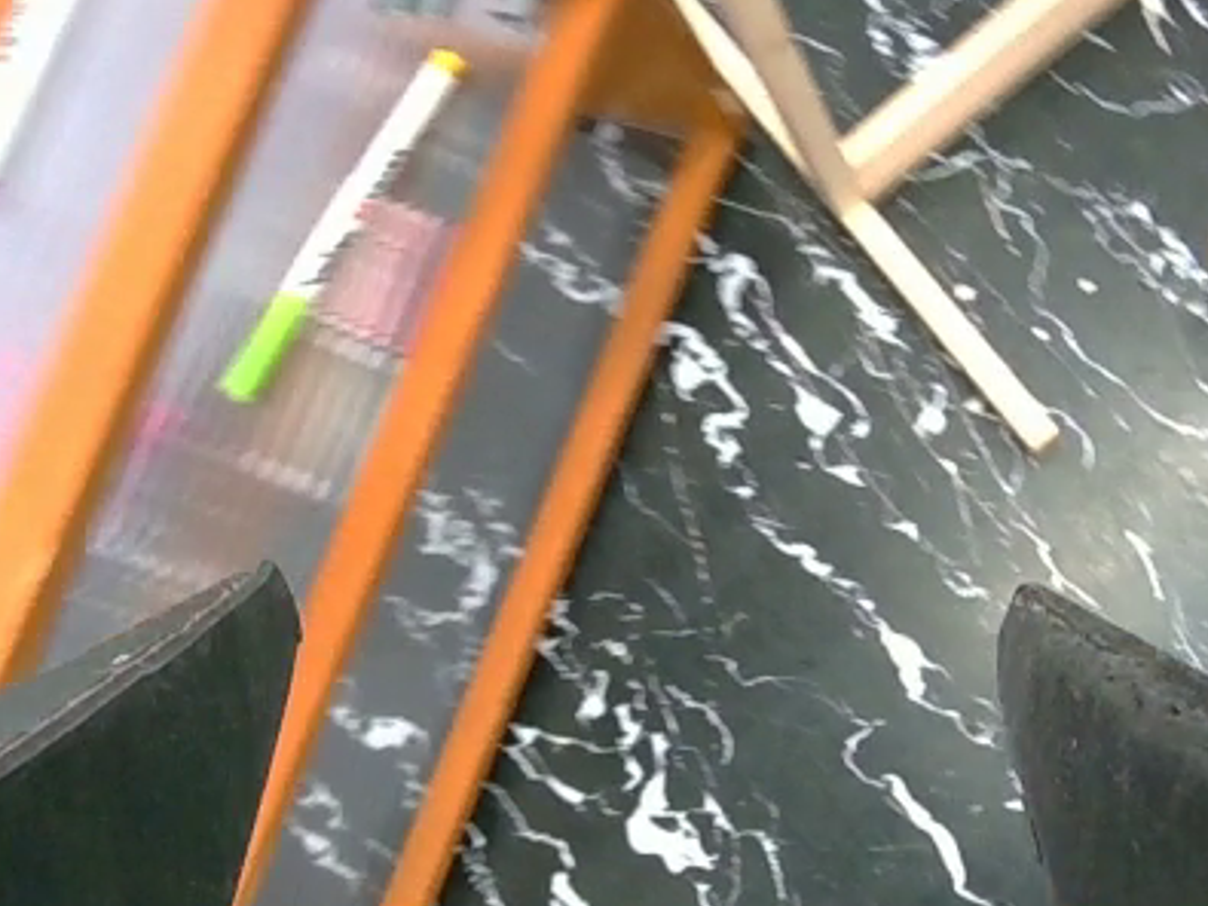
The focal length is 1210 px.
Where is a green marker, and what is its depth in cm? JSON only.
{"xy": [249, 374], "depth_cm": 41.7}
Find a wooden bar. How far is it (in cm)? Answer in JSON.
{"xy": [22, 558], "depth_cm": 26.9}
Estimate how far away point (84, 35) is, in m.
0.301
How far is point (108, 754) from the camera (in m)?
0.100
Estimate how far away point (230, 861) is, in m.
0.129
